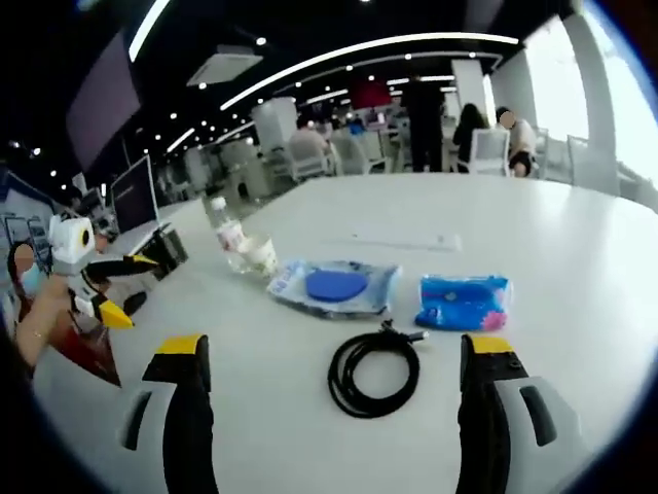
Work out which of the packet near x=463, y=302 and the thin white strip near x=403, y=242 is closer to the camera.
The packet is in front.
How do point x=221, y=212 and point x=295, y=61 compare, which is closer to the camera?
I'd say point x=221, y=212.
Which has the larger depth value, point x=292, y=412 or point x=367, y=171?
Point x=367, y=171 is further.
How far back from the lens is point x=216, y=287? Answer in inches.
Estimated at 17.1 inches.
